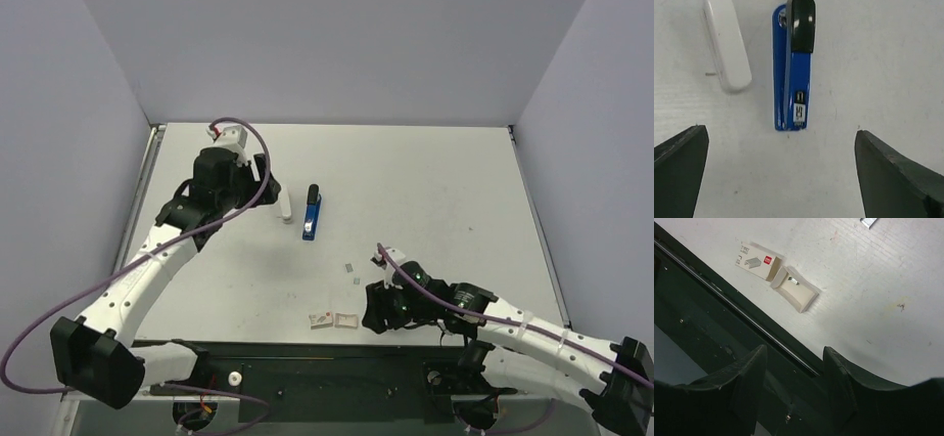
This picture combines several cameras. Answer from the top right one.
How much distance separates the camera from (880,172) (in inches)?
4.17

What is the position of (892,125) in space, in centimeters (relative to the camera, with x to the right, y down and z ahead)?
(12.3, 2.2, 44.3)

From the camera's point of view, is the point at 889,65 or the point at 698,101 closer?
the point at 698,101

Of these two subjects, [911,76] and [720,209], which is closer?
[720,209]

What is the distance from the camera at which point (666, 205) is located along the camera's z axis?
104 millimetres

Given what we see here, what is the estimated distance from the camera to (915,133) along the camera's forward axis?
0.46 meters

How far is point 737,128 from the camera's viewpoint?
0.37 m

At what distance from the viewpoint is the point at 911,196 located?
3.14 inches

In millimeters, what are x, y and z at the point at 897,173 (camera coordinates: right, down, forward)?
(27, 18, 94)

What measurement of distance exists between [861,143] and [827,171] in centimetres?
27.0

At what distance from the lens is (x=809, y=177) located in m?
0.40

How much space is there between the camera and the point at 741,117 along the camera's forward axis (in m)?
0.37

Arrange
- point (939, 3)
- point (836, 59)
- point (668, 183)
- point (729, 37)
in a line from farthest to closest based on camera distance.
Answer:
point (939, 3) > point (836, 59) > point (729, 37) > point (668, 183)

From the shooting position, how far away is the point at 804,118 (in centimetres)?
36.4

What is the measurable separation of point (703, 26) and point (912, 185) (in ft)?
1.09

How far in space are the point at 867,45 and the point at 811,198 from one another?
0.21 m

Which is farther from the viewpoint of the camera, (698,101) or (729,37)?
(698,101)

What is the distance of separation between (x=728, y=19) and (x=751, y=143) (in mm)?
137

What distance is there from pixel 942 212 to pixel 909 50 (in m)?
0.43

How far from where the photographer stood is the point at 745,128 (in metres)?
0.38

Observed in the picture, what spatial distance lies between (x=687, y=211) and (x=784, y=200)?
0.876 feet

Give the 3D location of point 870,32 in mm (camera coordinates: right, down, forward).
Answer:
(95, -103, 444)

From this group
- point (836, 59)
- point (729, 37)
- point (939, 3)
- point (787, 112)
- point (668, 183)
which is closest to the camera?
point (668, 183)
